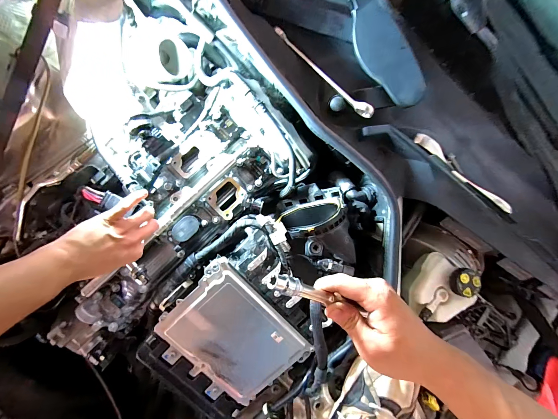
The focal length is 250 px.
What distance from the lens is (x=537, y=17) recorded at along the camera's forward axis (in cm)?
43.9

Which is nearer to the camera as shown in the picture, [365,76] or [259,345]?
[365,76]

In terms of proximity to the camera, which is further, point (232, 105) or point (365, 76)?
point (232, 105)

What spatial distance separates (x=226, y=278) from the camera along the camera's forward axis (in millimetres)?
396

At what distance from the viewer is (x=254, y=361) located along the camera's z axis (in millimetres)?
433

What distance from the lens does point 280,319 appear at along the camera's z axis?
0.417 m

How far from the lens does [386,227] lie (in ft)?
1.360

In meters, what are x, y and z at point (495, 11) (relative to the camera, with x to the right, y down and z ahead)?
(0.399, -0.366, 0.459)

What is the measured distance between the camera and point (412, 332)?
229 millimetres

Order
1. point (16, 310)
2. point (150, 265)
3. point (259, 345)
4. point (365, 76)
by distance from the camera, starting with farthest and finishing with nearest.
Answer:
1. point (150, 265)
2. point (259, 345)
3. point (365, 76)
4. point (16, 310)

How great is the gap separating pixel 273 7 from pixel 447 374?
522 millimetres

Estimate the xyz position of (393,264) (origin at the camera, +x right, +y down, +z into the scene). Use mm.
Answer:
(184, 88, 401)

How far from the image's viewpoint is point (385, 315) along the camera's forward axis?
0.746 feet

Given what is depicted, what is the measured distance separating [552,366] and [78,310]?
91.1cm

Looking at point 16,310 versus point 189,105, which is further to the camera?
point 189,105

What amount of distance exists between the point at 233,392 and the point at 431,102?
23.69 inches

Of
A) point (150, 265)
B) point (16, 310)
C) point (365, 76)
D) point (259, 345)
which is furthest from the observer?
point (150, 265)

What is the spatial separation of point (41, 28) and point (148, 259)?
36.7 centimetres

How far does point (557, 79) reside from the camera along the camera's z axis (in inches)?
18.61

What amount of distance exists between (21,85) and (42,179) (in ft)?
0.460

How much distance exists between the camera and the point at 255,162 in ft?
1.625

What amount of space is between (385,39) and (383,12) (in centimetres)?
3.2

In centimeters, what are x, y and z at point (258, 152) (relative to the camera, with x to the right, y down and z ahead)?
(-4.1, -11.2, 49.0)
